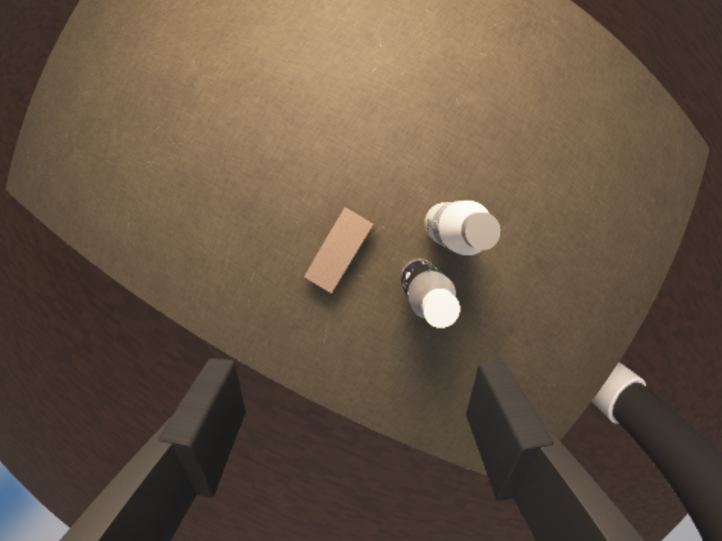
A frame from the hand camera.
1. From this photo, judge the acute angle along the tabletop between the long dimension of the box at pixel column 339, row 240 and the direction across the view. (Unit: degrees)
59
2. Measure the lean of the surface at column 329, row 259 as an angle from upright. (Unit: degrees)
90
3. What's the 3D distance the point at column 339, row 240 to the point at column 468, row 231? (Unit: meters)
0.157
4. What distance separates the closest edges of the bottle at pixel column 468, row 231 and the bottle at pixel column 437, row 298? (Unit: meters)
0.024
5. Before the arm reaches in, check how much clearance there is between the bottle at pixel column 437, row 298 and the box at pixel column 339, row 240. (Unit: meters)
0.058
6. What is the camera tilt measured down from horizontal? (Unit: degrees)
80
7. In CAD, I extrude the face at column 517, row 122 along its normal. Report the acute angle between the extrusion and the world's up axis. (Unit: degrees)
0
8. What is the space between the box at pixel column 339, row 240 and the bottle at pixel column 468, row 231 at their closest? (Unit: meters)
0.061
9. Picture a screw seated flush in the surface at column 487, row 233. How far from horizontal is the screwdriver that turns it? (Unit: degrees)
90
